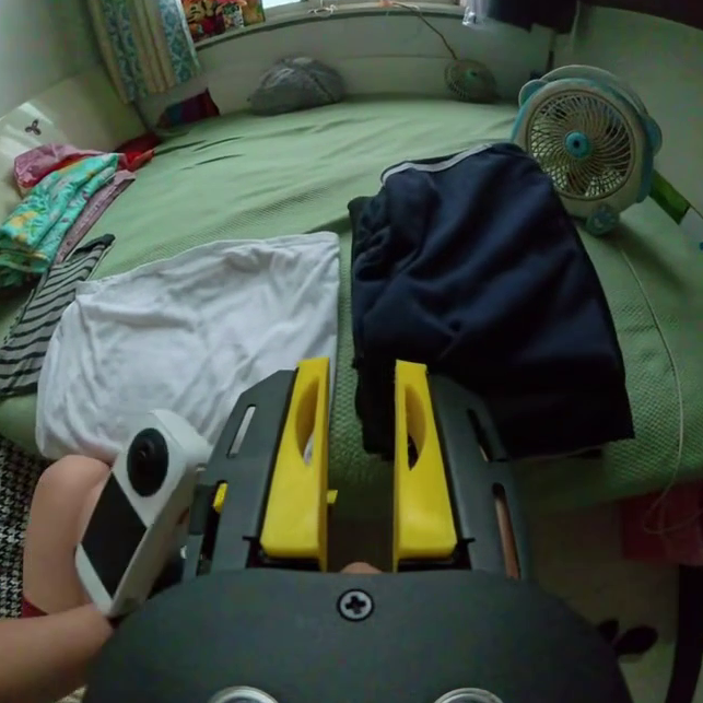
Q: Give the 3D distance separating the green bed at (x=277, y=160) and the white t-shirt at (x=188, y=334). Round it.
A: 60 centimetres
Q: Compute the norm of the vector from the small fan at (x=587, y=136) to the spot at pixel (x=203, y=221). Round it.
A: 77 centimetres
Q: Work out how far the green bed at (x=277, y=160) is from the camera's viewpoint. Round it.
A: 76 centimetres
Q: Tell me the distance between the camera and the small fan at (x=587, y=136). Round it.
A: 37 centimetres
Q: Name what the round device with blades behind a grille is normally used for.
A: Blowing air to cool people
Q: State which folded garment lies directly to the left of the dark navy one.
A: The white garment lies directly to the left of the dark navy one.
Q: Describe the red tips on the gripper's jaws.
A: The gripper's jaw tips are yellow, not red.
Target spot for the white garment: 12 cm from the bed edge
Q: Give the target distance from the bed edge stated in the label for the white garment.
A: The label states 12 cm from the bed edge.
